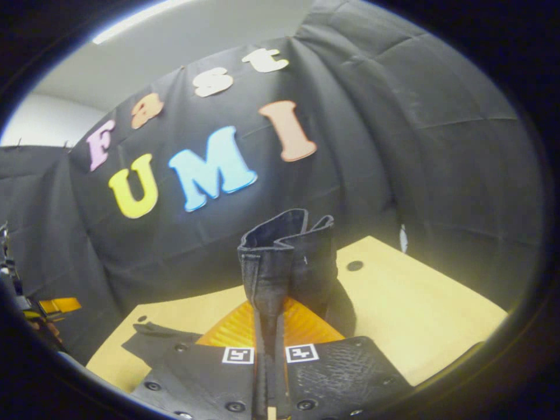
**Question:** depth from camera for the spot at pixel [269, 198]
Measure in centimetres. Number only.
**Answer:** 71.6

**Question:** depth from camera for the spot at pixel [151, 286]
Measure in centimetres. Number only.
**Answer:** 74.2

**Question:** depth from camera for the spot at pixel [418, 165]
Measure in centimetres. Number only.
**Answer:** 53.0

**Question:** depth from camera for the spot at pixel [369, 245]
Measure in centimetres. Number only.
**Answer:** 60.3

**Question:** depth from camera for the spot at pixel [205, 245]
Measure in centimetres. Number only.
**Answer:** 72.9

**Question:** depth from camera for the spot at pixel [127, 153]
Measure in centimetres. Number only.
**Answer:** 69.8

